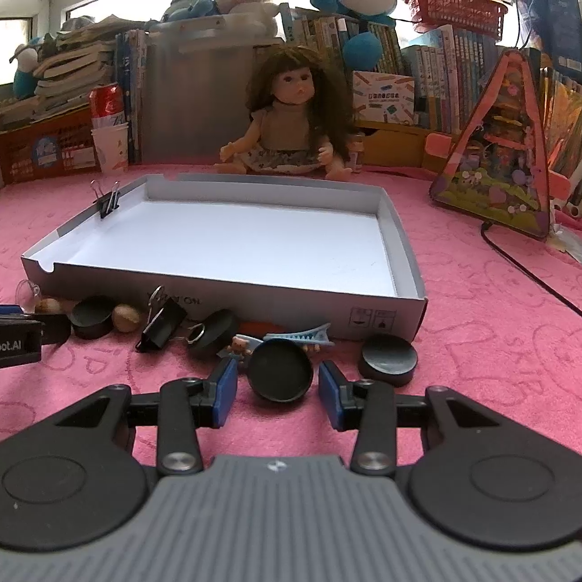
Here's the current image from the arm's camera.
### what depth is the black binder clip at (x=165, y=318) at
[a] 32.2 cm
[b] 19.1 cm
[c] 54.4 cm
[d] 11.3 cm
[b]

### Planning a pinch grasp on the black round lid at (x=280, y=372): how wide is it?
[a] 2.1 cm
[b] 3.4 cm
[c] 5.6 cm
[b]

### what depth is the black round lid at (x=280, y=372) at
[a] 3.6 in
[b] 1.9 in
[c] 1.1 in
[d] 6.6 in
[d]

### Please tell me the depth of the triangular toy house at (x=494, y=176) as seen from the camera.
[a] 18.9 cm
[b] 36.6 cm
[b]

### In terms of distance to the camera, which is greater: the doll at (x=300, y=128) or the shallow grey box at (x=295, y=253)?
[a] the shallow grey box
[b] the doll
[b]

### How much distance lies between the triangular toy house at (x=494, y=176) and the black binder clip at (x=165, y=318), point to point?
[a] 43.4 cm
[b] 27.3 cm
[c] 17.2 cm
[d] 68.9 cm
[a]

